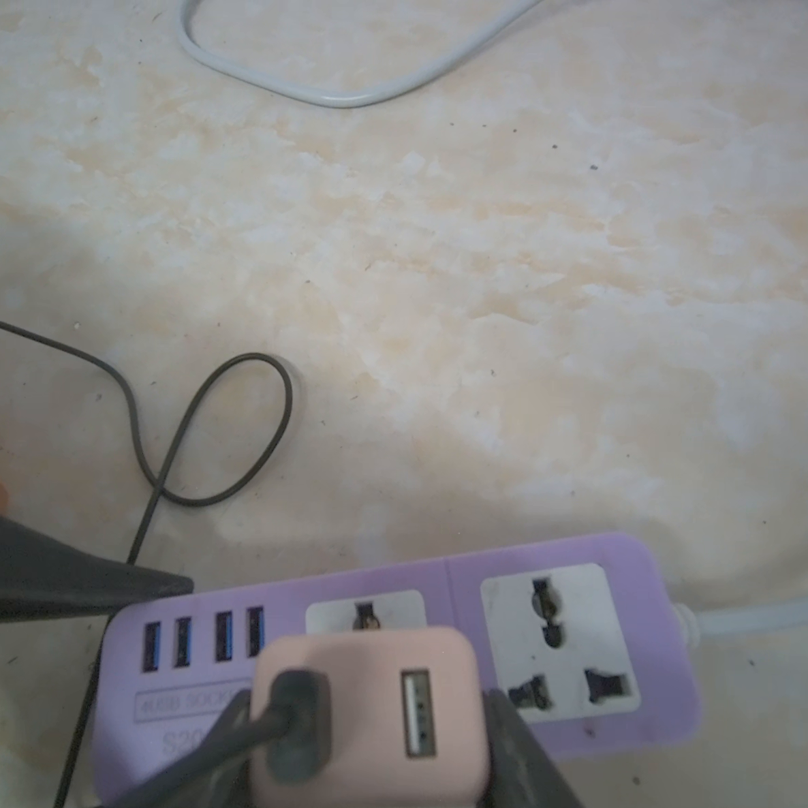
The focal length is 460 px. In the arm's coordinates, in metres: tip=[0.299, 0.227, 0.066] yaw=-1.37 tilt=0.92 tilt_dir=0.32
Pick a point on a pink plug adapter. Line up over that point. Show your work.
Pink plug adapter: pixel (409, 739)
Going straight down, the gripper lands at: (371, 688)
Gap right in the image ≈ 0.009 m
Gap up in the image ≈ -0.006 m
Image right, in the arm's axes = (cos(yaw), sin(yaw)) = (cos(-1.37), sin(-1.37)) = (0.199, -0.980)
Image up, in the arm's axes = (-sin(yaw), cos(yaw)) = (0.980, 0.199)
Move = gap right × image right + gap up × image up = 0.009 × (0.199, -0.980) + (-0.006) × (0.980, 0.199) = (-0.004, -0.010) m
Goal = tip + move = (0.299, 0.227) + (-0.004, -0.010) = (0.295, 0.217) m
Length of the move = √((-0.004)² + (-0.010)²) = 0.011 m
Lined up before moving (within 0.02 m)? 0.011 < 0.02, so yes
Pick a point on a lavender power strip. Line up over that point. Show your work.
Lavender power strip: pixel (159, 702)
Going straight down, the gripper lands at: (371, 688)
Gap right in the image ≈ -0.058 m
Gap up in the image ≈ -0.005 m
Image right, in the arm's axes = (cos(yaw), sin(yaw)) = (cos(-1.37), sin(-1.37)) = (0.199, -0.980)
Image up, in the arm's axes = (-sin(yaw), cos(yaw)) = (0.980, 0.199)
Move = gap right × image right + gap up × image up = -0.058 × (0.199, -0.980) + (-0.005) × (0.980, 0.199) = (-0.016, 0.056) m
Goal = tip + move = (0.299, 0.227) + (-0.016, 0.056) = (0.283, 0.283) m
Length of the move = √((-0.016)² + 0.056²) = 0.058 m
Lined up before moving (within 0.02 m)? 0.058 ≥ 0.02, so no
